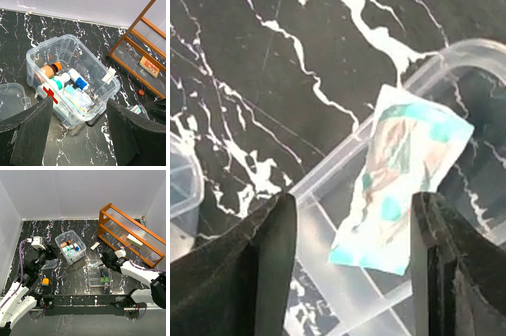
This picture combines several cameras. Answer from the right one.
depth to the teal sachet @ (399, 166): 7.3 inches
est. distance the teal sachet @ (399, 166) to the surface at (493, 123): 1.5 inches
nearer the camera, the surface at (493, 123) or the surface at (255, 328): the surface at (255, 328)
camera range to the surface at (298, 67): 9.3 inches
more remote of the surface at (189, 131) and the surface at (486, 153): the surface at (189, 131)
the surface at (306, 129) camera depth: 9.6 inches
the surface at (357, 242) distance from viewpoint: 8.3 inches
